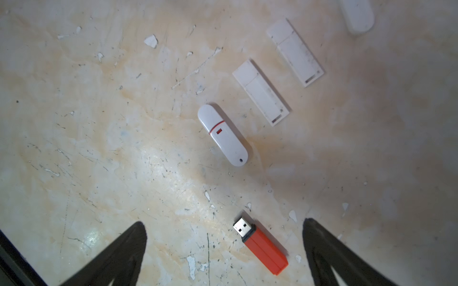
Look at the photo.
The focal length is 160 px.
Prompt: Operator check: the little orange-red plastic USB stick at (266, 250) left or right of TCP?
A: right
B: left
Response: A: right

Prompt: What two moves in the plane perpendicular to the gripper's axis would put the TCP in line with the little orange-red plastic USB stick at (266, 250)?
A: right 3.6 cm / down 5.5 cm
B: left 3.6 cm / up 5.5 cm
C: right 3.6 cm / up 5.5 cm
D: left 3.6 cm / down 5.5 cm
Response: A: right 3.6 cm / down 5.5 cm

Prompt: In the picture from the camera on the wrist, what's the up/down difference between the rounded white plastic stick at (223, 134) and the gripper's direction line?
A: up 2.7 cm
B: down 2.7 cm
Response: A: up 2.7 cm

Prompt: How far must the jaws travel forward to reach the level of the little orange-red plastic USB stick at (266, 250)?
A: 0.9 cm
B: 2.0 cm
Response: B: 2.0 cm

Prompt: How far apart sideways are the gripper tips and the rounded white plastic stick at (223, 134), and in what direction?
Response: left 0.1 cm

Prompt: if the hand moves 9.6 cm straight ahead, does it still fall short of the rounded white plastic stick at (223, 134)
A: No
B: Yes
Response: A: No

